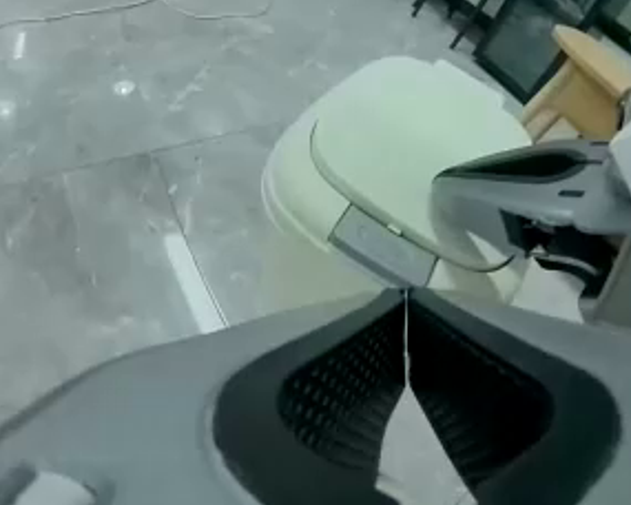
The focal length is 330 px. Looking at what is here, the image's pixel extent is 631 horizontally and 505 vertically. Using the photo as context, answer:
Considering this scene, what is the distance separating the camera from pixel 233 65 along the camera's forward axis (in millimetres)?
835

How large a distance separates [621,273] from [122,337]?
0.584 m

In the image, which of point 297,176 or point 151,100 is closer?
point 297,176

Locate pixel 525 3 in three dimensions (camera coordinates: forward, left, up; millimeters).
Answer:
(901, -830, 966)

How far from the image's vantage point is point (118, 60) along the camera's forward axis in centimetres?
73.6

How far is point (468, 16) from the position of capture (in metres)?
1.554

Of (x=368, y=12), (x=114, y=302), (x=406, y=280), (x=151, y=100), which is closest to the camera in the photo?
(x=406, y=280)

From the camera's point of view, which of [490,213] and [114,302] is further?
[114,302]

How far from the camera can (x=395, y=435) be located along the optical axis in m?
0.544

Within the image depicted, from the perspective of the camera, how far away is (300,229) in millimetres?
217

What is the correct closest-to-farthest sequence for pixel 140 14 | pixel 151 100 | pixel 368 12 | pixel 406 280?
1. pixel 406 280
2. pixel 151 100
3. pixel 140 14
4. pixel 368 12

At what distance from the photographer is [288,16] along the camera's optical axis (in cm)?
102.7

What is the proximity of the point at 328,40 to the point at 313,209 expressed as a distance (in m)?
1.065

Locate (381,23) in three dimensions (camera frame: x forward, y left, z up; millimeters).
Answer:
(1195, -252, 978)

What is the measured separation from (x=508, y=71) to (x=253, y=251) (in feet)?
4.295

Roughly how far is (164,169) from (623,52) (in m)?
2.164

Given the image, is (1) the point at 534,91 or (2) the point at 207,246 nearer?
(2) the point at 207,246

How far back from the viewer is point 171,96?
0.731 meters

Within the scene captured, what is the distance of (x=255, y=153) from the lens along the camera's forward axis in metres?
0.720

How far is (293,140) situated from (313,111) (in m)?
0.035

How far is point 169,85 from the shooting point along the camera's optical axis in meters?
0.745

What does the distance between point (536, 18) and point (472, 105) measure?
1186 mm

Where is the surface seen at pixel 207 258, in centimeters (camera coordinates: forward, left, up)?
(60.0, 18.3, -1.4)
